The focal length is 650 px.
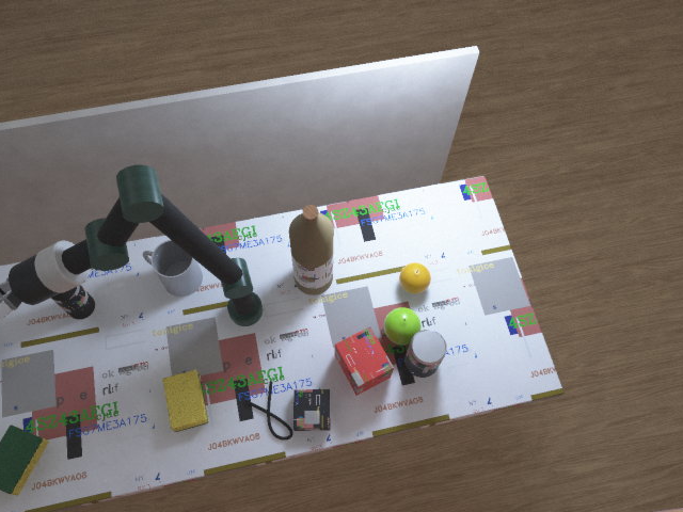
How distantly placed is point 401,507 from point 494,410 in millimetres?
925

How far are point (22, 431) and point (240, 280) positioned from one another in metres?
0.532

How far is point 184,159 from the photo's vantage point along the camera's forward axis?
164.1cm

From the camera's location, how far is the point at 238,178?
5.824ft

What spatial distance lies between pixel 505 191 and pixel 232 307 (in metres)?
1.578

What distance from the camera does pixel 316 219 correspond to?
120.9cm

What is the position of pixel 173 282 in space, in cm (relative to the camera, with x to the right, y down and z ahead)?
(-35.5, 5.5, 138.3)

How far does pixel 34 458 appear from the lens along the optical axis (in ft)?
4.233

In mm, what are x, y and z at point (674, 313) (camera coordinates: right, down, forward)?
(1254, 215, 2450)

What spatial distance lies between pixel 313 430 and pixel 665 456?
59.16 inches

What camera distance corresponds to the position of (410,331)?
1368 mm

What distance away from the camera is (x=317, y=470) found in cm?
218.9

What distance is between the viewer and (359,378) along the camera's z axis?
4.302 ft

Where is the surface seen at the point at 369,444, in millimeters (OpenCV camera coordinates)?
(96, 642, 2228)

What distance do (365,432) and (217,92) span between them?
805 mm

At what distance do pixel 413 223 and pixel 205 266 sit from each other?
58.1cm

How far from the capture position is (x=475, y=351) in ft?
4.668

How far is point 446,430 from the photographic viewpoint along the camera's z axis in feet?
7.391
